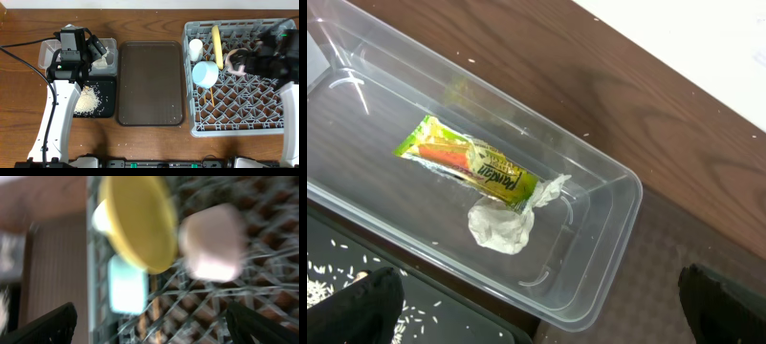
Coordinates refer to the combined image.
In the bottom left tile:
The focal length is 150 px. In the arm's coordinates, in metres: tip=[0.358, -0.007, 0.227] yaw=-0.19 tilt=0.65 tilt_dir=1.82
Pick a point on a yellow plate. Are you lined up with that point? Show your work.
Yellow plate: pixel (135, 218)
Going straight down, the gripper lands at: (182, 292)
Offset right in the image ≈ -0.048 m
Offset up in the image ≈ 0.108 m
Image right, in the arm's axes = (cos(yaw), sin(yaw)) = (cos(-0.19), sin(-0.19)) = (0.982, -0.189)
Image up, in the arm's axes = (-sin(yaw), cos(yaw)) = (0.189, 0.982)
Move = offset right × image right + offset up × image up = -0.048 × (0.982, -0.189) + 0.108 × (0.189, 0.982) = (-0.027, 0.115) m
New position = tip + move = (0.358, -0.007) + (-0.027, 0.115) = (0.331, 0.108) m
Length of the move = √((-0.027)² + 0.115²) = 0.118 m
Lined up (within 0.02 m)? 0.118 ≥ 0.02, so no
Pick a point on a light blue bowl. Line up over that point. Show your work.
Light blue bowl: pixel (126, 290)
Going straight down, the gripper lands at: (182, 292)
Offset right in the image ≈ -0.075 m
Offset up in the image ≈ 0.007 m
Image right, in the arm's axes = (cos(yaw), sin(yaw)) = (cos(-0.19), sin(-0.19)) = (0.982, -0.189)
Image up, in the arm's axes = (-sin(yaw), cos(yaw)) = (0.189, 0.982)
Move = offset right × image right + offset up × image up = -0.075 × (0.982, -0.189) + 0.007 × (0.189, 0.982) = (-0.072, 0.021) m
New position = tip + move = (0.358, -0.007) + (-0.072, 0.021) = (0.286, 0.014) m
Length of the move = √((-0.072)² + 0.021²) = 0.075 m
Lined up before moving (within 0.02 m)? 0.075 ≥ 0.02, so no
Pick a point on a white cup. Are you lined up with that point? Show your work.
White cup: pixel (99, 218)
Going straight down, the gripper lands at: (182, 292)
Offset right in the image ≈ -0.136 m
Offset up in the image ≈ 0.136 m
Image right, in the arm's axes = (cos(yaw), sin(yaw)) = (cos(-0.19), sin(-0.19)) = (0.982, -0.189)
Image up, in the arm's axes = (-sin(yaw), cos(yaw)) = (0.189, 0.982)
Move = offset right × image right + offset up × image up = -0.136 × (0.982, -0.189) + 0.136 × (0.189, 0.982) = (-0.108, 0.159) m
New position = tip + move = (0.358, -0.007) + (-0.108, 0.159) = (0.250, 0.152) m
Length of the move = √((-0.108)² + 0.159²) = 0.192 m
Lined up (within 0.02 m)? 0.192 ≥ 0.02, so no
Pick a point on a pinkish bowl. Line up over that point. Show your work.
Pinkish bowl: pixel (212, 241)
Going straight down, the gripper lands at: (182, 292)
Offset right in the image ≈ 0.051 m
Offset up in the image ≈ 0.071 m
Image right, in the arm's axes = (cos(yaw), sin(yaw)) = (cos(-0.19), sin(-0.19)) = (0.982, -0.189)
Image up, in the arm's axes = (-sin(yaw), cos(yaw)) = (0.189, 0.982)
Move = offset right × image right + offset up × image up = 0.051 × (0.982, -0.189) + 0.071 × (0.189, 0.982) = (0.064, 0.060) m
New position = tip + move = (0.358, -0.007) + (0.064, 0.060) = (0.422, 0.053) m
Length of the move = √(0.064² + 0.060²) = 0.088 m
Lined up before moving (within 0.02 m)? 0.088 ≥ 0.02, so no
